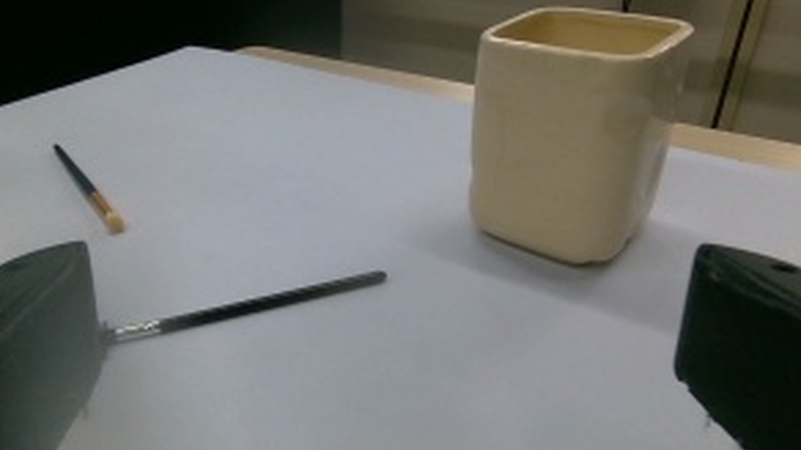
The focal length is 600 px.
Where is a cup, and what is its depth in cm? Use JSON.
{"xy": [580, 67], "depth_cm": 25.5}
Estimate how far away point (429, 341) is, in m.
0.27
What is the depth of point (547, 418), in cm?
22.7
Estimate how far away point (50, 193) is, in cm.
41.7
